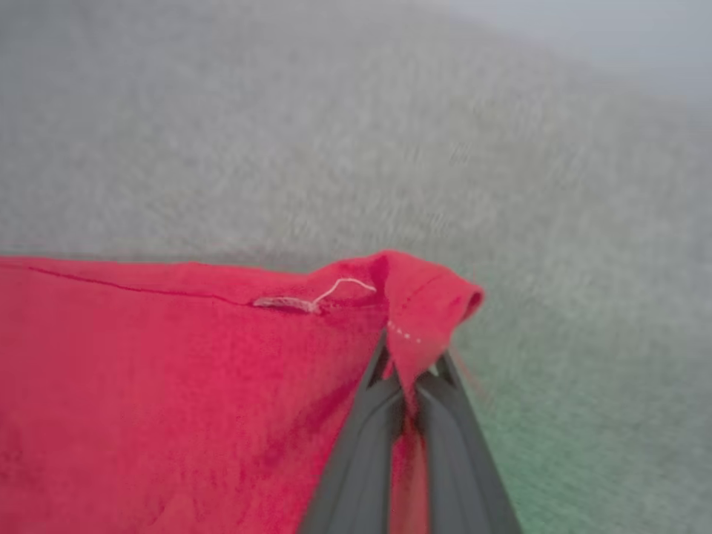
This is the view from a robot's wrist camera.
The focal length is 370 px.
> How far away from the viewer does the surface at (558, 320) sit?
approx. 13.6 cm
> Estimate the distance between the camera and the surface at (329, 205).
approx. 16.0 cm
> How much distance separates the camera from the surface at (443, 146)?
approx. 16.2 cm
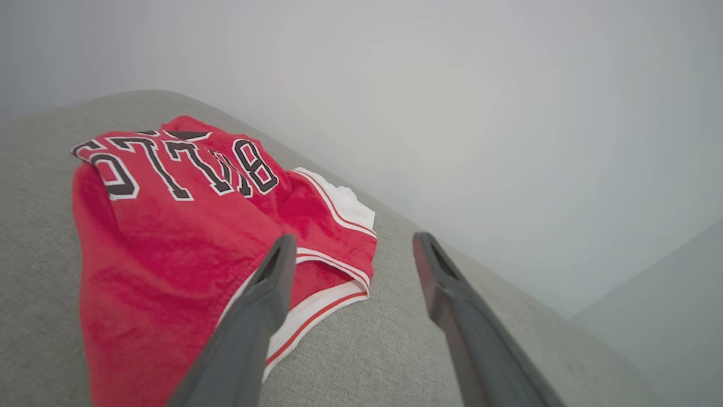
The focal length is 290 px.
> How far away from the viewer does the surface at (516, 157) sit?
approx. 56.3 cm
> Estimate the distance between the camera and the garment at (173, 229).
approx. 17.7 cm
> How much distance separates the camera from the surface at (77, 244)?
approx. 19.1 cm
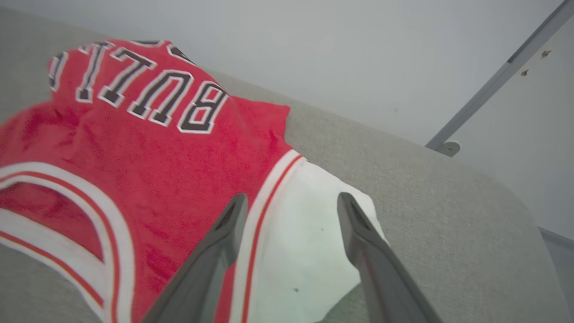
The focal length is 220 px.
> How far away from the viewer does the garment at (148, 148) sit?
approx. 17.3 cm
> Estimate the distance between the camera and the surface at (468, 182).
approx. 28.3 cm
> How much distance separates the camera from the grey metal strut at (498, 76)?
approx. 38.0 cm
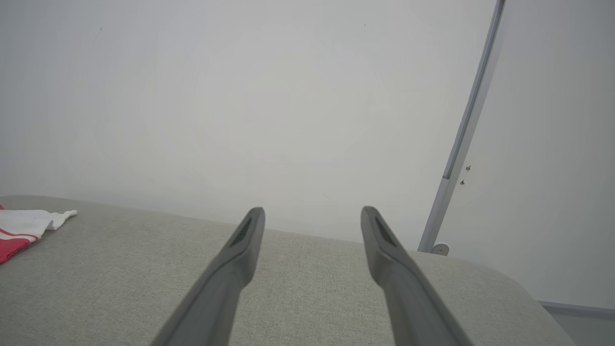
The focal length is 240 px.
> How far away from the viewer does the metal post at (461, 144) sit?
approx. 53.4 cm
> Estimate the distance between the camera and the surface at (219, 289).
approx. 7.2 cm
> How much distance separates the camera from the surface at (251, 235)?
approx. 9.2 cm
